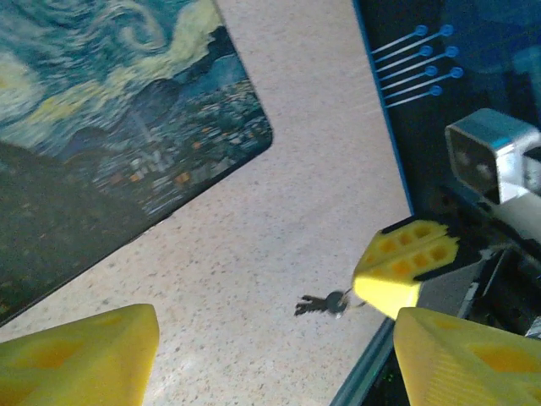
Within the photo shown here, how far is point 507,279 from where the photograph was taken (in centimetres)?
19.2

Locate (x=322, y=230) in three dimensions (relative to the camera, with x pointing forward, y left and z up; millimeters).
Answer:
(443, -70, -37)

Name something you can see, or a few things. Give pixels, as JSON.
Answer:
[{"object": "key", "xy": [321, 303]}]

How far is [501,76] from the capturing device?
544mm

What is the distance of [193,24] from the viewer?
21.9 cm

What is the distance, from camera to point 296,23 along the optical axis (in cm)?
46.1

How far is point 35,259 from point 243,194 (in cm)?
22.2

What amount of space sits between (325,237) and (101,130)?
1.081ft

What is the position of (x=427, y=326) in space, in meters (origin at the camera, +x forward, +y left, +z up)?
(0.075, -0.036, -0.029)

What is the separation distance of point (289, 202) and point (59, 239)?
0.28 m

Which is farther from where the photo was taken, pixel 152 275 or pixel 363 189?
pixel 363 189

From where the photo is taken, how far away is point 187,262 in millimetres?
290

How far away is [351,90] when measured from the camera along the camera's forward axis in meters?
0.56

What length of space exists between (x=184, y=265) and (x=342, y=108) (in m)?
0.37

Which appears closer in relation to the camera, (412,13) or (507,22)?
(507,22)

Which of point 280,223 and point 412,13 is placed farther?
point 412,13

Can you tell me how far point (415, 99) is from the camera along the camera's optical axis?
0.64 m

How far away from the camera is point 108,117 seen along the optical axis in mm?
172
